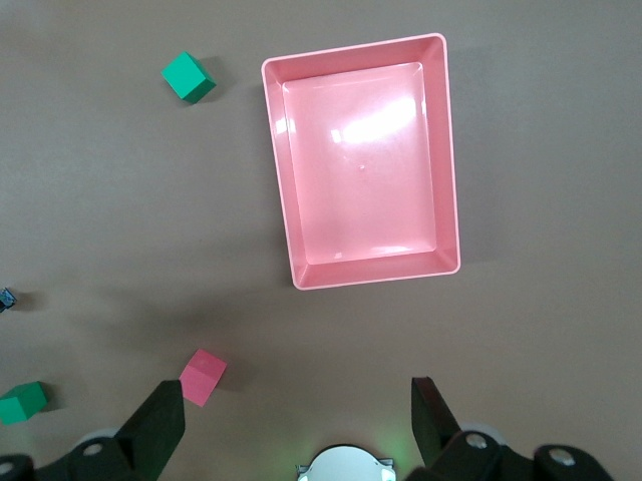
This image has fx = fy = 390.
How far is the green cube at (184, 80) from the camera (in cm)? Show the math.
Real span ≈ 5.3 cm
Edges: (174, 90), (201, 66)
Apparent span = √((201 - 174)² + (90 - 66)²) = 36 px
Distance from the camera = focal length × real span / apparent span = 390 × 5.3 / 36 = 57.4 cm
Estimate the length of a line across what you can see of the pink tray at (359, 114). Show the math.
Real span ≈ 32.6 cm
Edges: (352, 46), (381, 279)
Apparent span = √((381 - 352)² + (279 - 46)²) = 235 px
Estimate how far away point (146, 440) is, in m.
0.12
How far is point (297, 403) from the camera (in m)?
0.72
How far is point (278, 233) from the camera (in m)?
0.66
